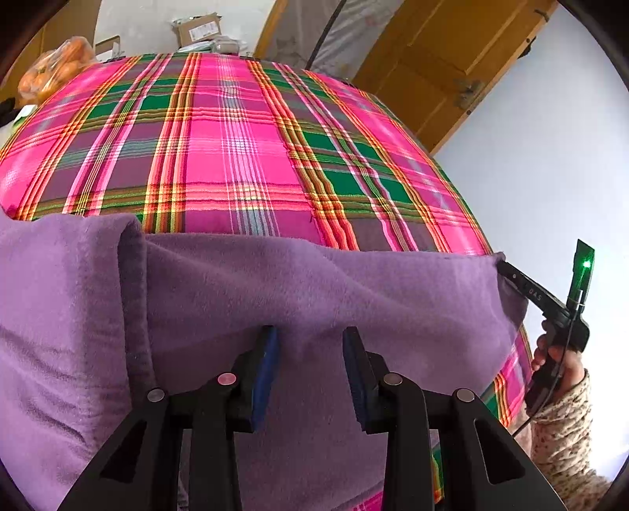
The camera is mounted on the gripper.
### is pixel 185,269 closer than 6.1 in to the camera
Yes

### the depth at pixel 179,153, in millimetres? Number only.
167

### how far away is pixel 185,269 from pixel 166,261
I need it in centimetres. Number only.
1.1

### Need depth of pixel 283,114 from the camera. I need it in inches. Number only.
10.3

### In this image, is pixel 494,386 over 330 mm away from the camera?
No

